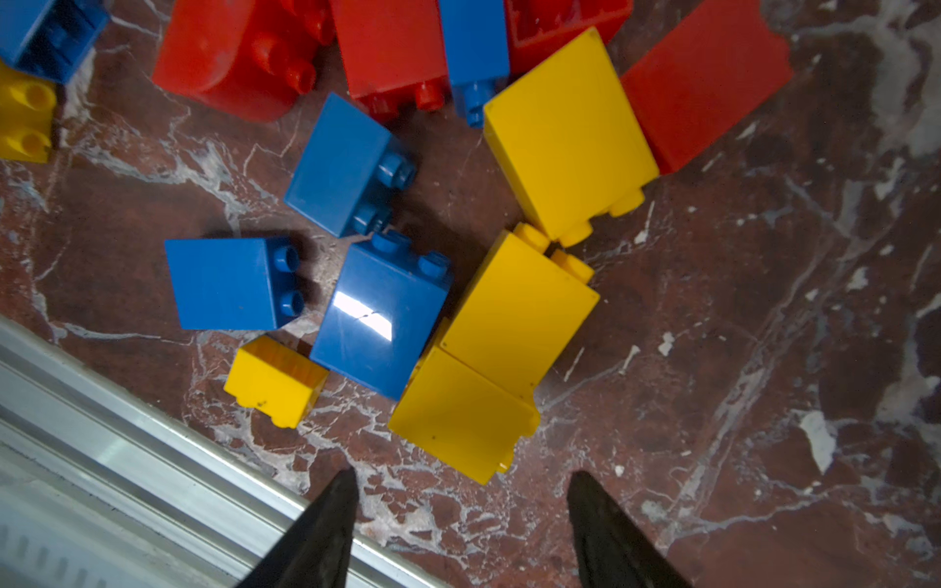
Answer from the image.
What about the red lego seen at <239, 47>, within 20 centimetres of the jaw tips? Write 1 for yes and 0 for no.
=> 1
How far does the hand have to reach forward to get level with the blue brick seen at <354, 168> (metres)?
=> 0.037 metres or so.
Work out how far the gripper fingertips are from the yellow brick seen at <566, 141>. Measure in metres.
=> Close to 0.094 metres.
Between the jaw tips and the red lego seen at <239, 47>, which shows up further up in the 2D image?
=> In the 2D image, the red lego seen at <239, 47> appears further up.
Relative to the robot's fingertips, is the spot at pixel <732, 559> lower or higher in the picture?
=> The spot at pixel <732, 559> is lower in the picture.
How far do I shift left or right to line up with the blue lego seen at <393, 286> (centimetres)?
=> It's 1.8 centimetres left.
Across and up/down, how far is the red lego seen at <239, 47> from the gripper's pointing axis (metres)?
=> Move 0.057 metres left and 0.103 metres up.
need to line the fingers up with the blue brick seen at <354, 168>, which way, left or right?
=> The answer is left.
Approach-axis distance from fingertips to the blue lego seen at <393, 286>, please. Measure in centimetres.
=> Around 2.9 centimetres to go.
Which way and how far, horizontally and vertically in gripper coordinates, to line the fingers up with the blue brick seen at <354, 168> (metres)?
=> Move 0.028 metres left and 0.075 metres up.
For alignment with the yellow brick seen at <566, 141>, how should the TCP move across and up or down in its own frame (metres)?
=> Move 0.030 metres right and 0.082 metres up.
